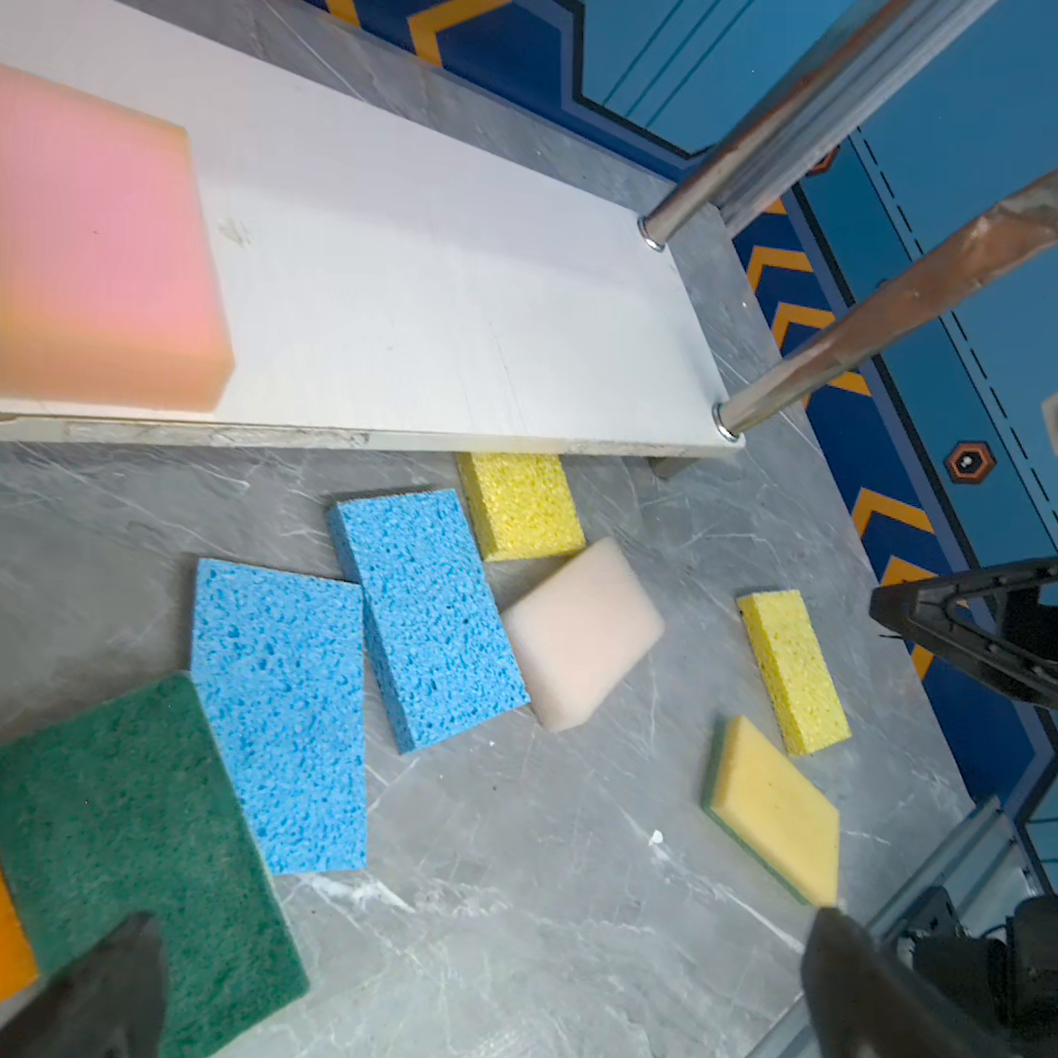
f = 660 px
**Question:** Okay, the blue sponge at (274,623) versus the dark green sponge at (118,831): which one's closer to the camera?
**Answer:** The dark green sponge is in front.

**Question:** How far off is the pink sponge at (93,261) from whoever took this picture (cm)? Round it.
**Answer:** Its depth is about 21 cm.

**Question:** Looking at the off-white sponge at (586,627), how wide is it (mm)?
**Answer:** Around 72 mm across.

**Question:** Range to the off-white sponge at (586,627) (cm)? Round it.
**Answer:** That's 39 cm.

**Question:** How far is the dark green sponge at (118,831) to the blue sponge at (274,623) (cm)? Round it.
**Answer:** About 10 cm apart.

